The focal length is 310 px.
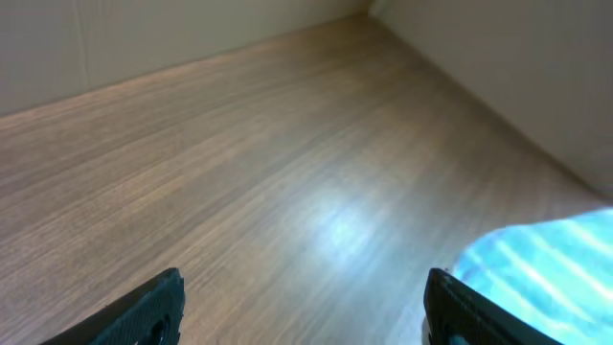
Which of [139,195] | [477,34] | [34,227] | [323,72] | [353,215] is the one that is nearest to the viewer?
[34,227]

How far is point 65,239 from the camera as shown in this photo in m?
0.286

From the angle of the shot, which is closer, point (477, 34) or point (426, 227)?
point (426, 227)

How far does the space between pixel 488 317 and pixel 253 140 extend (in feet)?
1.309

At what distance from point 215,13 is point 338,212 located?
1.118 feet

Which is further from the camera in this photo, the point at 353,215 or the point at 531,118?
the point at 531,118

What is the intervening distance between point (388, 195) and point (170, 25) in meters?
0.388

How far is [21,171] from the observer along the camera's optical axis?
306mm

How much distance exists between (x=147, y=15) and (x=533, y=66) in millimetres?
794

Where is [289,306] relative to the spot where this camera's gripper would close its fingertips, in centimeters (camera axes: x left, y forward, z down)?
(1.7, 23.1, 10.6)

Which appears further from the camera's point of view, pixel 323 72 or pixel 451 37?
pixel 451 37

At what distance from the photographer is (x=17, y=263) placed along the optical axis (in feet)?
0.865

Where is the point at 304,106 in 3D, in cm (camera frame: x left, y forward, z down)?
(0.5, 52.2, -11.2)

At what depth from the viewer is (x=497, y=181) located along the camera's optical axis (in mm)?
607

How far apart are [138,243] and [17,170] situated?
0.462 feet

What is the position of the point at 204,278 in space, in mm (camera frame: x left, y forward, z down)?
(103, 311, 105)

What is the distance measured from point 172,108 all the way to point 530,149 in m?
0.786

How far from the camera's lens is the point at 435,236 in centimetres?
46.1

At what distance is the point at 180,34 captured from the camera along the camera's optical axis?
17.16 inches

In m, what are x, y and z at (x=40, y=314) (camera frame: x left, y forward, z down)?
(0.216, 0.250, 0.115)

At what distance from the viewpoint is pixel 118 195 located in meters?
0.327

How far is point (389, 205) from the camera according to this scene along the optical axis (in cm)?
46.3

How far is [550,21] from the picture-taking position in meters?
0.661

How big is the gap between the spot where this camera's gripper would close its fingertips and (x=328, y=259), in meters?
0.288

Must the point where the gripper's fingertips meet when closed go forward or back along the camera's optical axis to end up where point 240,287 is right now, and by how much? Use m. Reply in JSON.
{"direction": "forward", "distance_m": 0.224}

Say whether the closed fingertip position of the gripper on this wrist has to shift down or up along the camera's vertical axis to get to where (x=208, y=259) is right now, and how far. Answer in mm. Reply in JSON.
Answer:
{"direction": "down", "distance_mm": 56}

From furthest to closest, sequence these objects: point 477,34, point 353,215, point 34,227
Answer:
point 477,34 → point 353,215 → point 34,227
